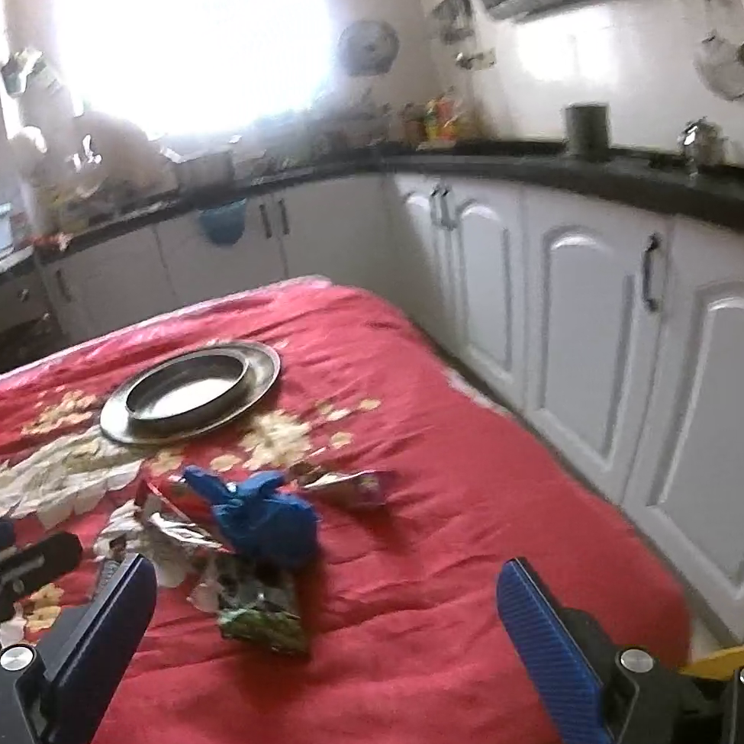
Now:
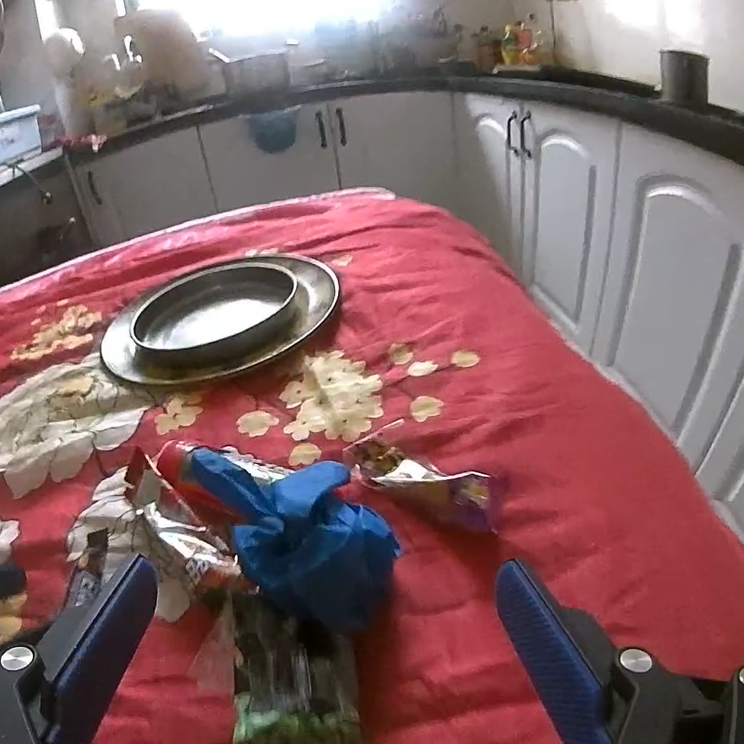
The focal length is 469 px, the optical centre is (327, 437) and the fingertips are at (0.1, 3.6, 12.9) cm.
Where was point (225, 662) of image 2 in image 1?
[211, 594]
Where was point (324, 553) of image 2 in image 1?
[268, 514]
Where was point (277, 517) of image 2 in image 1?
[238, 499]
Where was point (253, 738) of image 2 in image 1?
[229, 622]
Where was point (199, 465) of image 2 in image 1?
[189, 473]
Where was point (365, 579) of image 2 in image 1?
[297, 533]
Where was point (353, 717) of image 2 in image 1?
[296, 617]
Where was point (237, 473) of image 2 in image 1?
[211, 477]
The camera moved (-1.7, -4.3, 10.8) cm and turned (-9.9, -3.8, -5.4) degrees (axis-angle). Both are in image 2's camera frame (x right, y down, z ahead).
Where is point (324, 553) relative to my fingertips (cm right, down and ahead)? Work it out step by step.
Same point in image 1: (268, 514)
Lens distortion: small
With the camera's turn undone = (268, 514) rotated by (9.9, 3.8, 5.4) degrees = (297, 428)
Disparity in y = 428 − 553 = -125 px
Pixels from centre = 428 − 437 = -9 px
Depth = (focal length × move down − pixels from centre × move ahead) ÷ disparity = (469 × (-4.3) − (-9) × 10.8) ÷ (-125) = (-2016.7 − (-97.2)) ÷ (-125) = -1919.5 ÷ (-125) = 15.4 cm
Right of the camera = (x − centre x) × depth ÷ focal length = (324 − 327) × 15.4 ÷ 469 = -0.1 cm
Down from the camera = (y − centre y) × depth ÷ focal length = (553 − 437) × 15.4 ÷ 469 = 3.8 cm
From the fingertips = (right, down, depth) − fingertips = (-0.1, 3.8, 15.4) − (0.1, 3.6, 12.9) = (-0.2, 0.2, 2.5) cm
Would the fingertips close on that exact spot? no
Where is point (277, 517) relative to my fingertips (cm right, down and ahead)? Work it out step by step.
Same point in image 1: (238, 499)
Lens distortion: small
With the camera's turn undone = (238, 499) rotated by (9.9, 3.8, 5.4) degrees = (269, 410)
Disparity in y = 410 − 517 = -107 px
Pixels from centre = 410 − 437 = -27 px
Depth = (focal length × move down − pixels from centre × move ahead) ÷ disparity = (469 × (-4.3) − (-27) × 10.8) ÷ (-107) = (-2016.7 − (-291.6)) ÷ (-107) = -1725.1 ÷ (-107) = 16.1 cm
Right of the camera = (x − centre x) × depth ÷ focal length = (277 − 327) × 16.1 ÷ 469 = -1.7 cm
Down from the camera = (y − centre y) × depth ÷ focal length = (517 − 437) × 16.1 ÷ 469 = 2.7 cm
From the fingertips = (right, down, depth) − fingertips = (-1.7, 2.7, 16.1) − (0.1, 3.6, 12.9) = (-1.8, -0.9, 3.2) cm
Would the fingertips close on that exact spot? no
